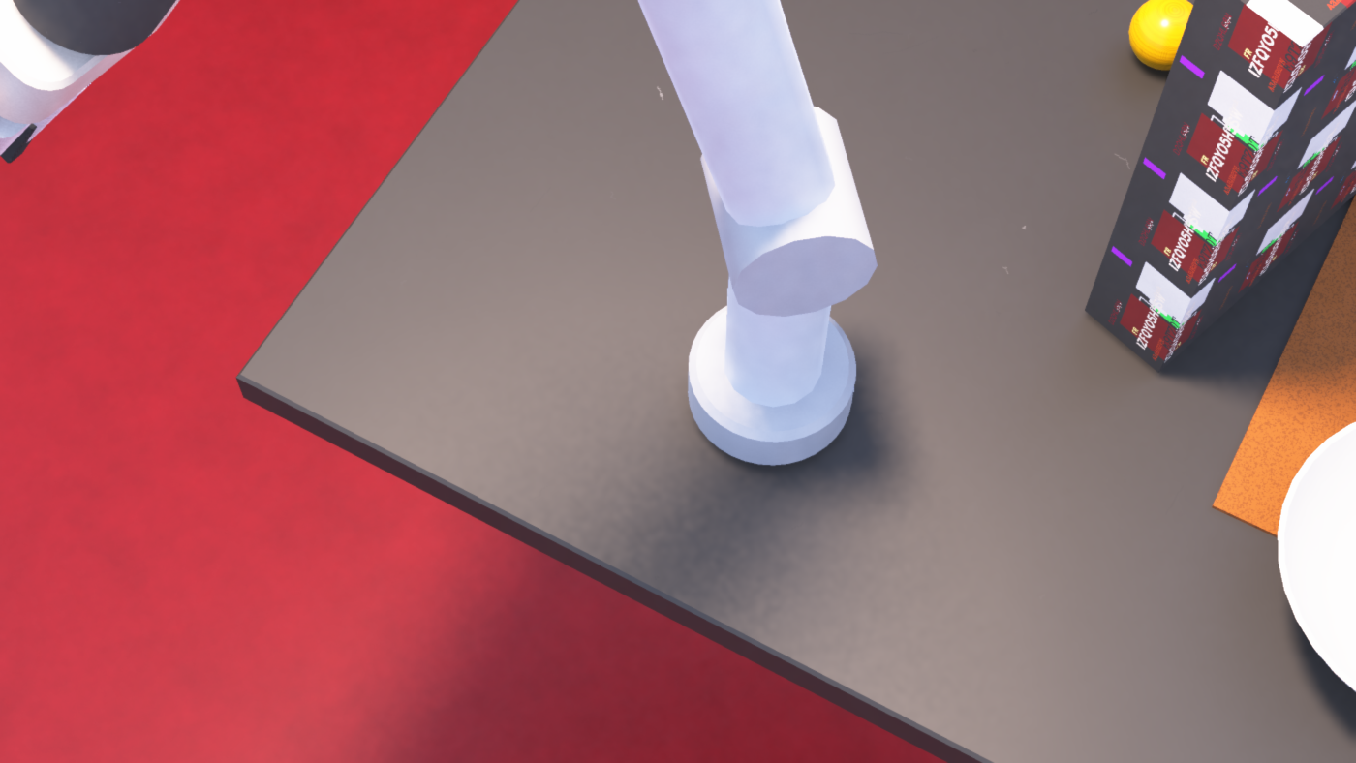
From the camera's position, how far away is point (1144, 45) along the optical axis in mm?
1186

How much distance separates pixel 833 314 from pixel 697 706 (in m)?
0.81

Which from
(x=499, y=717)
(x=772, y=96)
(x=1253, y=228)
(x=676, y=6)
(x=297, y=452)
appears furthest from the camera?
(x=297, y=452)

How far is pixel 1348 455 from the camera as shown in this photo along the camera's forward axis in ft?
3.44

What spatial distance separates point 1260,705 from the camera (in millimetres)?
1024

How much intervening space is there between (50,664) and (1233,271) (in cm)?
122.2

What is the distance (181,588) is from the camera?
1.91 meters

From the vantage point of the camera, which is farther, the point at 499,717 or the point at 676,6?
the point at 499,717

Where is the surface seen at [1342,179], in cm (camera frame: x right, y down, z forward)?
(35.9, -10.9, 111.2)

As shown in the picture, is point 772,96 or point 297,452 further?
point 297,452

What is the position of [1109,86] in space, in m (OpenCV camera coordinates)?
(0.253, -0.173, 1.205)

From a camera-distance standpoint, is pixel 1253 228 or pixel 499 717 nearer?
pixel 1253 228

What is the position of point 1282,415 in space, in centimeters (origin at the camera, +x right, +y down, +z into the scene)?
(32.3, 1.8, 109.9)

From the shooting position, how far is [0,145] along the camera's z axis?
2.294 feet

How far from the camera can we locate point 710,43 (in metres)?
0.78

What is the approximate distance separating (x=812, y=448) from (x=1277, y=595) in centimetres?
24.9

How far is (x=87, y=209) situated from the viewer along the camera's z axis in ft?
6.93

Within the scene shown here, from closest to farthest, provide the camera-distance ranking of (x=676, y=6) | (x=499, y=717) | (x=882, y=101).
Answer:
(x=676, y=6) → (x=882, y=101) → (x=499, y=717)

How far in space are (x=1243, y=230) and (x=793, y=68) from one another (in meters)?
0.30

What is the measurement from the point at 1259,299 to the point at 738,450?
0.31 m

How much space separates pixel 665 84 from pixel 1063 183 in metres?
0.24

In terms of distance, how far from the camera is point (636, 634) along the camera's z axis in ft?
6.22

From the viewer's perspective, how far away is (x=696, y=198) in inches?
45.89
